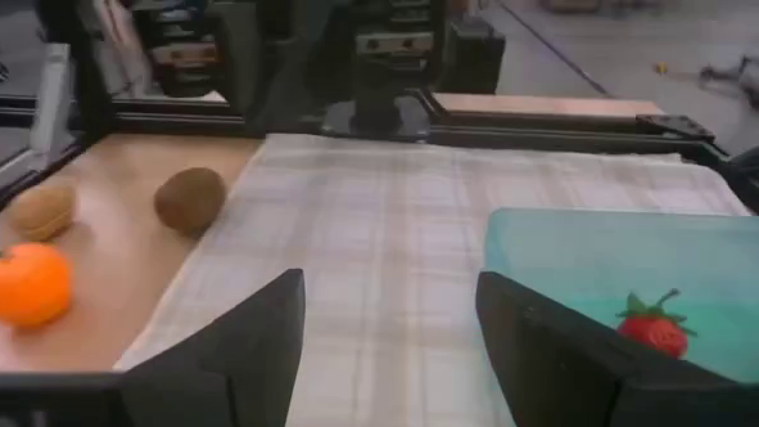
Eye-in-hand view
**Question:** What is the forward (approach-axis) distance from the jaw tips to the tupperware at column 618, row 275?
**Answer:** 161mm

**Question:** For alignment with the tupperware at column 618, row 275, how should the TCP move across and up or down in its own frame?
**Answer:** right 178mm, down 75mm

